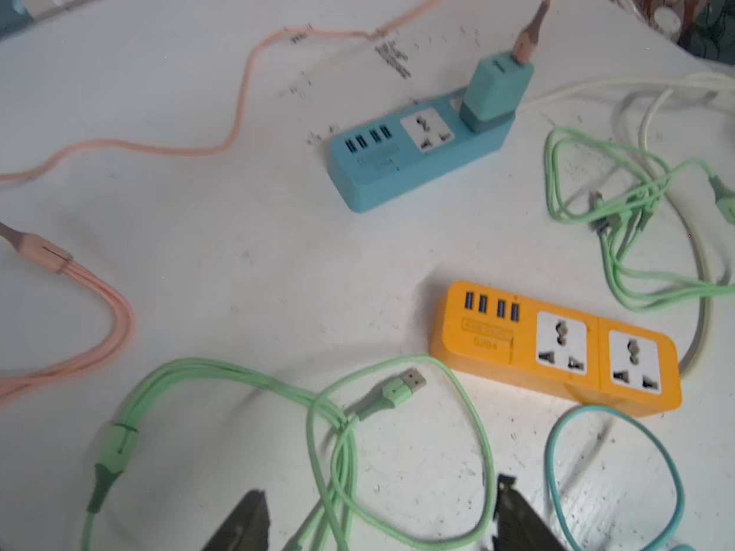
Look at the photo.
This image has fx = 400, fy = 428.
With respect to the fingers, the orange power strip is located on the right.
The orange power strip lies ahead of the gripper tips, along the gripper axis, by 148 mm.
